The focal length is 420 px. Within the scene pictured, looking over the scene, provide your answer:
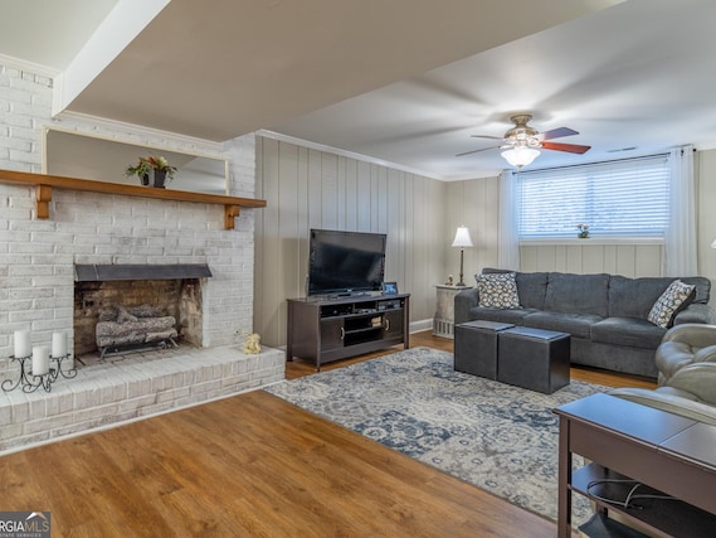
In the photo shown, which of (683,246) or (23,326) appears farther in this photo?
(683,246)

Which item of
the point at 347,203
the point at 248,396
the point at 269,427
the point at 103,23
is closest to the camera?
the point at 103,23

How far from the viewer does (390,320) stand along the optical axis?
16.6 feet

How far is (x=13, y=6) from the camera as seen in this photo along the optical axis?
87.6 inches

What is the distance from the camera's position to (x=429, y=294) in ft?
21.5

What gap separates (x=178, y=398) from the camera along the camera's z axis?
3224 millimetres

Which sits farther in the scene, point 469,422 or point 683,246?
point 683,246

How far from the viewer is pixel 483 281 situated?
5.39 m

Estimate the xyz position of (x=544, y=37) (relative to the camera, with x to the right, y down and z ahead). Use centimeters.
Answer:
(105, -130, 233)

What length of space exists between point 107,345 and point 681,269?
18.7 feet

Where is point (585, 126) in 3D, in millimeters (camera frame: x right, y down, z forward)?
(2169, -1352, 3923)

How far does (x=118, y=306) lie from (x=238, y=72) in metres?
2.32

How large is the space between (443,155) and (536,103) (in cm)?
192

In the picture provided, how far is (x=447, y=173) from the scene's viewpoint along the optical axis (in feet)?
21.0

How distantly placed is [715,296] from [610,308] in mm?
1033

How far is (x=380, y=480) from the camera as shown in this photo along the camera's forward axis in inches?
86.5

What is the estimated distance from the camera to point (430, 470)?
229cm

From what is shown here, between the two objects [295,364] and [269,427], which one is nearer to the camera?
[269,427]

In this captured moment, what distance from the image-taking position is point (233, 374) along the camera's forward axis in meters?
3.53

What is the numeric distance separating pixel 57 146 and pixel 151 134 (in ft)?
2.23

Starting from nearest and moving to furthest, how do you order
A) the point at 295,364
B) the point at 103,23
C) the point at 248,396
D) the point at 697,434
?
the point at 697,434 → the point at 103,23 → the point at 248,396 → the point at 295,364

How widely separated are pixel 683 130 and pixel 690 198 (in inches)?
34.6

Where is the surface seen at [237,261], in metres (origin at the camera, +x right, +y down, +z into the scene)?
(-1.15, -0.07, 4.06)
